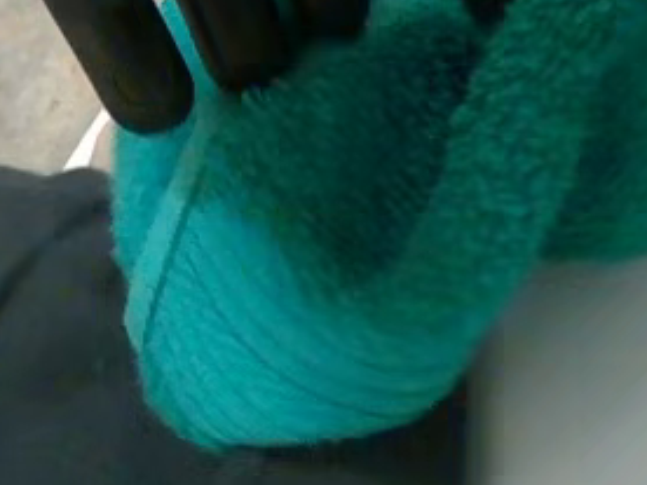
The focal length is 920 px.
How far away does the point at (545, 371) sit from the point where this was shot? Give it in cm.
15.8 centimeters, roughly.
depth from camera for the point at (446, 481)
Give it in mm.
Around 151 millimeters.
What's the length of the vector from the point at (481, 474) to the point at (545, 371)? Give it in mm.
Estimated: 21 millimeters.
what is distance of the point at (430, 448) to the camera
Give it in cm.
About 15.4 centimeters from the camera.
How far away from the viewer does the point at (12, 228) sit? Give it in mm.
Its depth is about 212 millimeters.
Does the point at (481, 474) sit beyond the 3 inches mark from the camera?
yes
